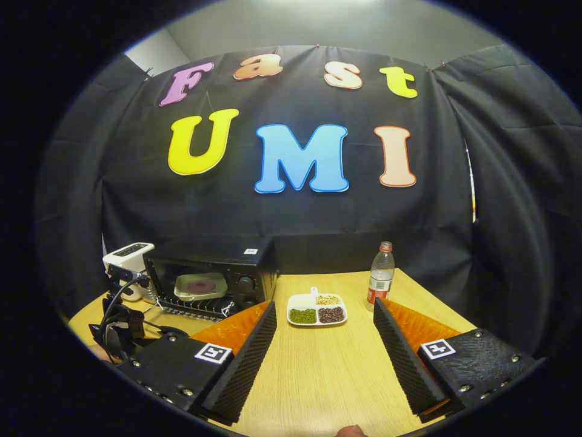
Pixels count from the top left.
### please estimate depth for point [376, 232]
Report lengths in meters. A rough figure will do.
0.66

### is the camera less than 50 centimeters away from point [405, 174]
no

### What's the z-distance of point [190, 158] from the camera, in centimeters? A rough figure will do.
65

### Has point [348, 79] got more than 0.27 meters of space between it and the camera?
yes

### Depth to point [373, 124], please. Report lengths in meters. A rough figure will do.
0.64

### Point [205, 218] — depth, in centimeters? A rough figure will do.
67

